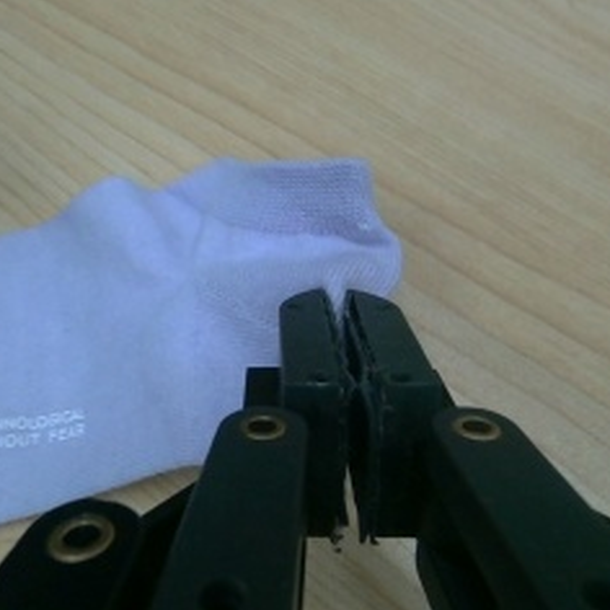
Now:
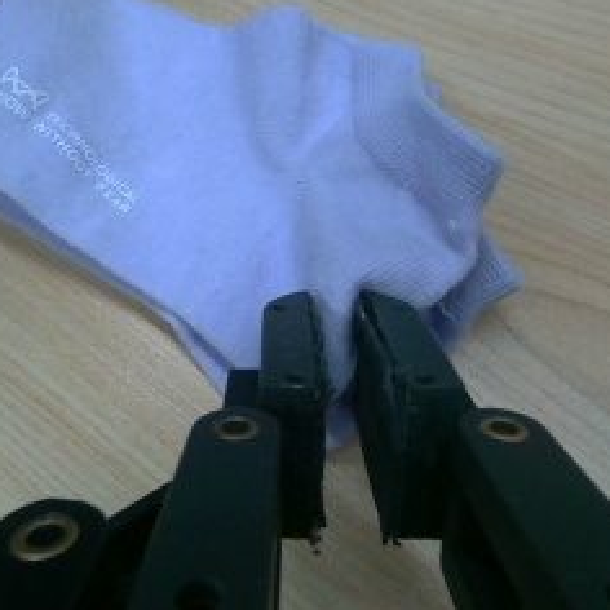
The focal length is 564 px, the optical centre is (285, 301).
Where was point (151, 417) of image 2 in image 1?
out of view
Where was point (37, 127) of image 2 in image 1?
moved
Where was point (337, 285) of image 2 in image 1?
moved
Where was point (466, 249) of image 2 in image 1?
moved
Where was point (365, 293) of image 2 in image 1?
moved
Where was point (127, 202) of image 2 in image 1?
moved
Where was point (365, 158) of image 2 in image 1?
moved
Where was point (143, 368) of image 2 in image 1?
out of view
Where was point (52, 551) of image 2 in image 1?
on the gripper
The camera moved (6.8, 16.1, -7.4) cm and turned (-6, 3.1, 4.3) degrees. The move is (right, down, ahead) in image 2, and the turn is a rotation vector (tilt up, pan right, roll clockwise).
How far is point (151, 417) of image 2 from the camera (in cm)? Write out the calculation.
Same point in image 1: out of view, so can't triangulate
Estimated depth ≈ 12.5 cm
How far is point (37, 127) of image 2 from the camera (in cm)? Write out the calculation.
Same point in image 1: it moved, so can't triangulate
Estimated depth ≈ 11.8 cm
